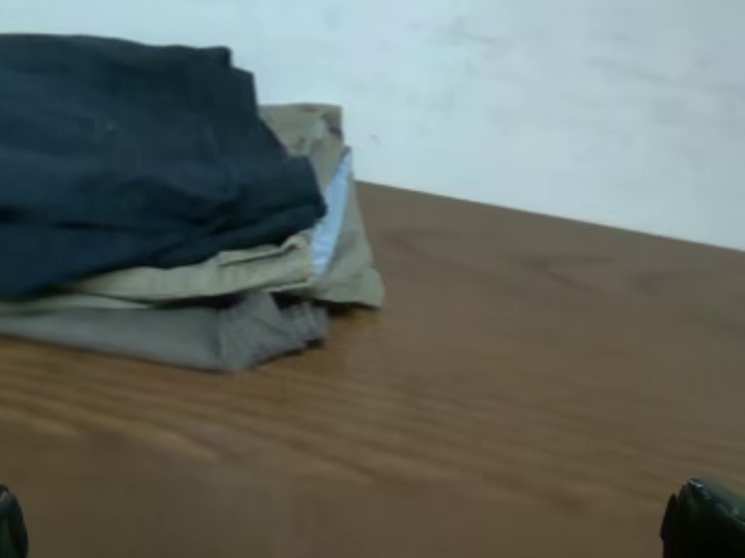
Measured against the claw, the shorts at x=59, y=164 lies left.
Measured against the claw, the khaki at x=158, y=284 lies left.
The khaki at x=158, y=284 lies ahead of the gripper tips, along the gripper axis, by 25.1 cm.
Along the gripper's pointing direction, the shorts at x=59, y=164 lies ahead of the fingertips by 28.1 cm.
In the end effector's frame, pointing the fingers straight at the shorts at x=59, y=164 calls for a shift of 15.3 cm to the left and 3.3 cm down.
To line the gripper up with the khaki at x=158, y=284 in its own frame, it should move 10.0 cm to the left and 8.9 cm down.
